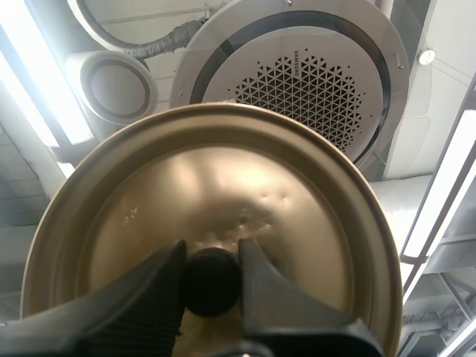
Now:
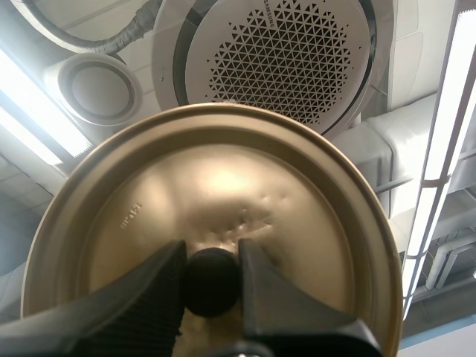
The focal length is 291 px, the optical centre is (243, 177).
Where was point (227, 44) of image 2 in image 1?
[251, 80]
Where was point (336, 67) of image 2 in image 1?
[345, 127]
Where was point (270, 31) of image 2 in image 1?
[293, 79]
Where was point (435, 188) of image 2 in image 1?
[412, 265]
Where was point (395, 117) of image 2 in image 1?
[388, 188]
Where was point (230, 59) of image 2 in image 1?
[249, 93]
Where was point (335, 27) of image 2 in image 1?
[352, 92]
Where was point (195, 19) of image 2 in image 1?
[227, 50]
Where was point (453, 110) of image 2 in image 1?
[443, 195]
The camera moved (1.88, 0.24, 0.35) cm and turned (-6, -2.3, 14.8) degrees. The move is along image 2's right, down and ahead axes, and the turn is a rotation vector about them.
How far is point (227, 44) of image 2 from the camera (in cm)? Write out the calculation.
Same point in image 1: (251, 80)
Lens distortion: small
Corrected for the turn = (251, 80) rotated by (6, 2.3, -14.8) degrees = (233, 45)
Parallax in x = 233 - 227 = 6 px, too small to triangulate
Depth by eye ≈ 99.5 cm
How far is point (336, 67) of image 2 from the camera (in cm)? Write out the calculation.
Same point in image 1: (345, 127)
Lens distortion: small
Corrected for the turn = (345, 127) rotated by (6, 2.3, -14.8) degrees = (340, 67)
Parallax in x = 340 - 336 = 4 px, too small to triangulate
Depth by eye ≈ 112.2 cm
